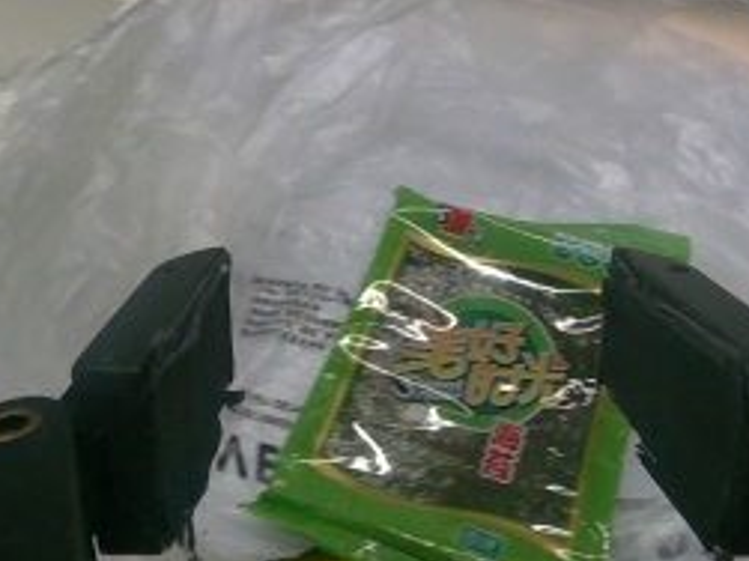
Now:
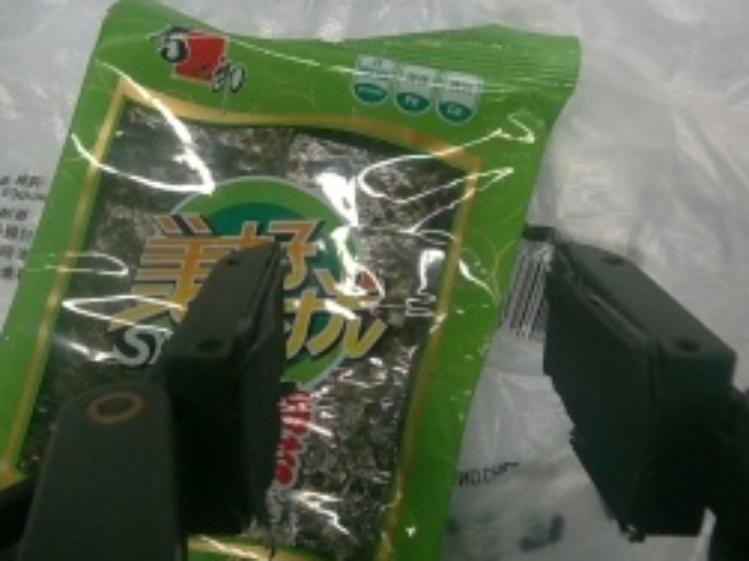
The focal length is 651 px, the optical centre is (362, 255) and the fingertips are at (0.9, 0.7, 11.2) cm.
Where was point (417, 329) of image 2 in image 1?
[589, 397]
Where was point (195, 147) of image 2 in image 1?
[449, 274]
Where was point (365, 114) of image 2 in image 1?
[558, 265]
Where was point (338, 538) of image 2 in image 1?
[540, 523]
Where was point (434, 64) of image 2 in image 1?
[601, 241]
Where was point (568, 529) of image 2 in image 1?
[689, 546]
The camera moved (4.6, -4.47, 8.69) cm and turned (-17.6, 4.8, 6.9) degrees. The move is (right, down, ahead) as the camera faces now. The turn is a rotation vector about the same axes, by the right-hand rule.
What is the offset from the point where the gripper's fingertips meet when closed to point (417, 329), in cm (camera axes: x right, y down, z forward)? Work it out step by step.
Match in image 1: (589, 397)
Lens distortion: small
Corrected for the turn = (589, 397) rotated by (17.6, -4.8, -6.9) degrees = (530, 170)
Shift in y = 170 - 329 = -159 px
Pixels from centre = 170 - 255 = -85 px
Depth = (focal length · move down - pixels from centre · move ahead) / shift = (651 · (-4.47) - (-85) · 8.69) / (-159) = (-2909.97 - (-738.65)) / (-159) = -2171.32 / (-159) = 13.7 cm
Right of the camera = (x - centre x) · depth / focal length = (417 - 362) · 13.7 / 651 = 1.2 cm
Down from the camera = (y - centre y) · depth / focal length = (329 - 255) · 13.7 / 651 = 1.6 cm
From the fingertips = (right, down, depth) - fingertips = (1.2, 1.6, 13.7) - (0.9, 0.7, 11.2) = (0.3, 0.9, 2.5) cm
Would closing now pinch that exact spot? no
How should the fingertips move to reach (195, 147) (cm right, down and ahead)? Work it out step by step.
Match in image 1: (449, 274)
Lens distortion: small
Corrected for the turn = (449, 274) rotated by (17.6, -4.8, -6.9) degrees = (385, 62)
Shift in x = 385 - 195 = 190 px
Pixels from centre = 385 - 362 = 23 px
Depth = (focal length · move right - pixels from centre · move ahead) / shift = (651 · 4.6 - 23 · 8.69) / 190 = (2994.6 - 199.87) / 190 = 2794.73 / 190 = 14.7 cm
Right of the camera = (x - centre x) · depth / focal length = (195 - 362) · 14.7 / 651 = -3.8 cm
Down from the camera = (y - centre y) · depth / focal length = (147 - 255) · 14.7 / 651 = -2.4 cm
From the fingertips = (right, down, depth) - fingertips = (-3.8, -2.4, 14.7) - (0.9, 0.7, 11.2) = (-4.7, -3.1, 3.5) cm
Would closing now pinch that exact spot? no
